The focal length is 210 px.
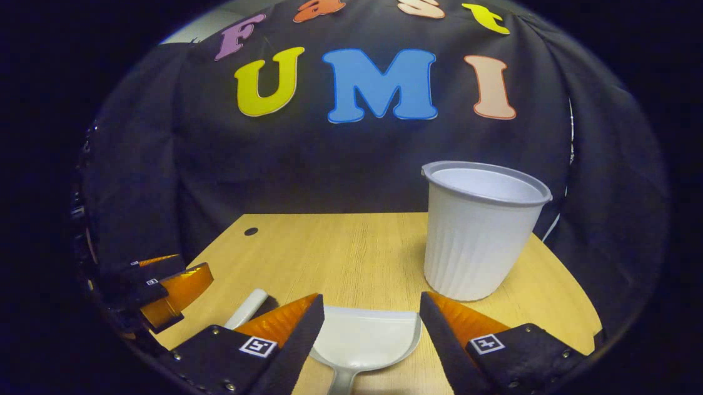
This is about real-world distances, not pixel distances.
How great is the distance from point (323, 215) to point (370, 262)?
1.144ft

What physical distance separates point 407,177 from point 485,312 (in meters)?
0.55

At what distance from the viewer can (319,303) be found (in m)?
0.13

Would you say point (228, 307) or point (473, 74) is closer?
point (228, 307)

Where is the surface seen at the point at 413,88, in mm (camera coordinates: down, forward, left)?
(-417, 549, -192)

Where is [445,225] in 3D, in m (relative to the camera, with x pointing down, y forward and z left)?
(0.050, 0.289, -0.148)

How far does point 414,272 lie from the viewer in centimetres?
42.5

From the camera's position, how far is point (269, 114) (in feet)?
2.10

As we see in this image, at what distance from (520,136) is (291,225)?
0.98 metres

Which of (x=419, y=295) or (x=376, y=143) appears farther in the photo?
(x=376, y=143)

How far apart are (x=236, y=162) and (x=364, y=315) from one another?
2.554 ft

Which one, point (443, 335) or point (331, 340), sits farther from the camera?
point (331, 340)

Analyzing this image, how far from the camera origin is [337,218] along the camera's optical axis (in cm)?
73.9

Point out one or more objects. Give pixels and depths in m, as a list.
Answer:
- white dustpan (365, 338): 0.264 m
- broom (249, 307): 0.289 m
- white ribbed garbage bin (478, 233): 0.241 m

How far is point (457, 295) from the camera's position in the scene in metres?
0.30

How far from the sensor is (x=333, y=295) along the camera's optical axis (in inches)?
15.08

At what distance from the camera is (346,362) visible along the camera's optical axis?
215mm

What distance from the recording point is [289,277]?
1.466 ft
